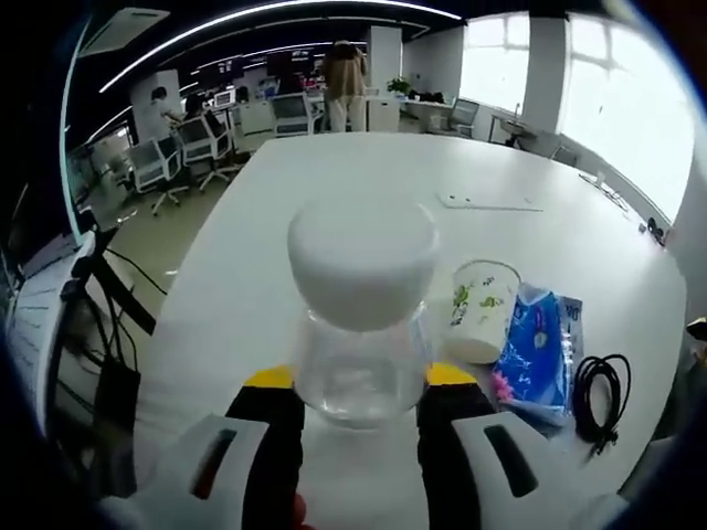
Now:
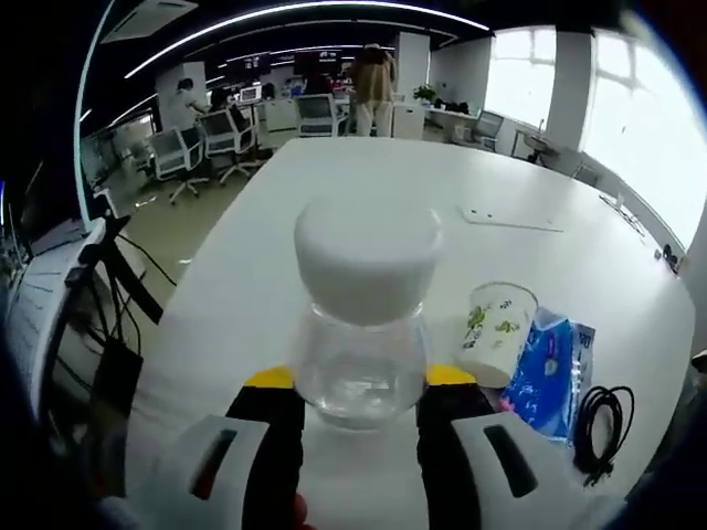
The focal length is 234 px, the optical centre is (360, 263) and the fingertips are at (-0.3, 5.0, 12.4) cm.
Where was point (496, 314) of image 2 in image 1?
[479, 291]
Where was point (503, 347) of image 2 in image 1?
[489, 321]
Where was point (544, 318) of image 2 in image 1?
[528, 293]
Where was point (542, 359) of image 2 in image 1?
[531, 332]
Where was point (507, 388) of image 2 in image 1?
[498, 362]
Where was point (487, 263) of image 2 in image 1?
[468, 244]
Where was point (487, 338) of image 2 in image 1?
[473, 314]
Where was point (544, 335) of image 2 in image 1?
[530, 309]
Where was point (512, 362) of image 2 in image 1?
[500, 336]
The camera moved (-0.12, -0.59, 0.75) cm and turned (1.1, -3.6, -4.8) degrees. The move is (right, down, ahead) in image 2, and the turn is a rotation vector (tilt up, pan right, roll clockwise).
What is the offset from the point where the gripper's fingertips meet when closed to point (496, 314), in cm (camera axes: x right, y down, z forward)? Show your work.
Same point in image 1: (479, 291)
Lens distortion: too large to triangulate
Depth by eye ≈ 16.3 cm
Right of the camera ≈ 11.0 cm
Down from the camera ≈ 4.1 cm
Offset = (right, down, depth) - fingertips = (11.0, 4.1, 16.3) - (-0.3, 5.0, 12.4) = (11.3, -0.9, 3.9) cm
Between the fingers? no
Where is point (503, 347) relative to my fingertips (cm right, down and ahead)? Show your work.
Same point in image 1: (489, 321)
Lens distortion: too large to triangulate
Depth by eye ≈ 14.4 cm
Right of the camera ≈ 10.7 cm
Down from the camera ≈ 6.3 cm
Offset = (right, down, depth) - fingertips = (10.7, 6.3, 14.4) - (-0.3, 5.0, 12.4) = (11.0, 1.3, 2.0) cm
Between the fingers? no
